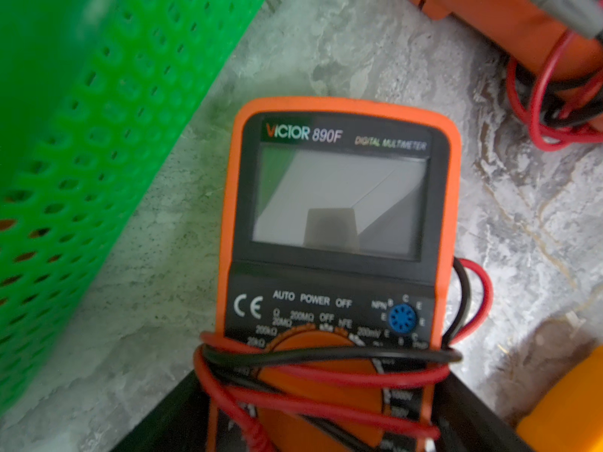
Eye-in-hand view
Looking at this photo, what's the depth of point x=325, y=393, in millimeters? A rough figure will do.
74 millimetres
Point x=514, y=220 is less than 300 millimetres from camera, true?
yes
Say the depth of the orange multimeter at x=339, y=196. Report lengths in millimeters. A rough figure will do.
77 millimetres
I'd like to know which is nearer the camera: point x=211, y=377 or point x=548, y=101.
point x=211, y=377
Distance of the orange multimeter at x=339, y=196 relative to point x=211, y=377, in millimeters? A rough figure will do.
60 millimetres
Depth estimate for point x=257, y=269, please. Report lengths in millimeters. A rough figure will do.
78 millimetres
